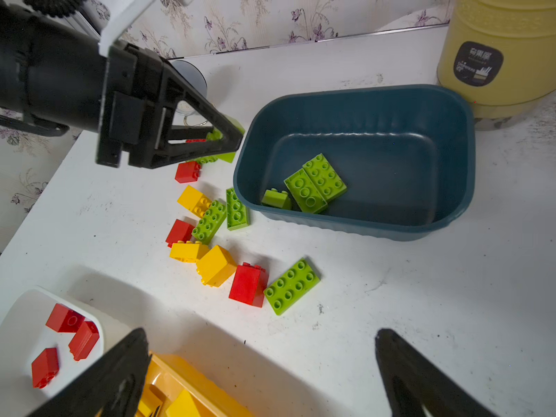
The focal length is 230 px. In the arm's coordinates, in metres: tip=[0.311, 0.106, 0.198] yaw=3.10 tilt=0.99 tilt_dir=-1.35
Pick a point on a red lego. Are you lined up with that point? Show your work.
Red lego: pixel (249, 284)
Going straight down, the gripper lands at: (322, 335)
Offset right in the image ≈ -0.073 m
Offset up in the image ≈ 0.050 m
Image right, in the arm's axes = (cos(yaw), sin(yaw)) = (cos(3.10), sin(3.10)) = (-0.999, 0.042)
Image up, in the arm's axes = (-sin(yaw), cos(yaw)) = (-0.042, -0.999)
Move = offset right × image right + offset up × image up = -0.073 × (-0.999, 0.042) + 0.050 × (-0.042, -0.999) = (0.071, -0.053) m
Goal = tip + move = (0.311, 0.106) + (0.071, -0.053) = (0.382, 0.053) m
Length of the move = √(0.071² + (-0.053)²) = 0.089 m
Lined up (within 0.02 m)? 0.089 ≥ 0.02, so no
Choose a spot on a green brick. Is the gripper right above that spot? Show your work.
Green brick: pixel (288, 288)
Going straight down, the gripper lands at: (322, 335)
Offset right in the image ≈ -0.032 m
Offset up in the image ≈ 0.046 m
Image right, in the arm's axes = (cos(yaw), sin(yaw)) = (cos(3.10), sin(3.10)) = (-0.999, 0.042)
Image up, in the arm's axes = (-sin(yaw), cos(yaw)) = (-0.042, -0.999)
Move = offset right × image right + offset up × image up = -0.032 × (-0.999, 0.042) + 0.046 × (-0.042, -0.999) = (0.030, -0.047) m
Goal = tip + move = (0.311, 0.106) + (0.030, -0.047) = (0.341, 0.059) m
Length of the move = √(0.030² + (-0.047)²) = 0.056 m
Lined up (within 0.02 m)? 0.056 ≥ 0.02, so no
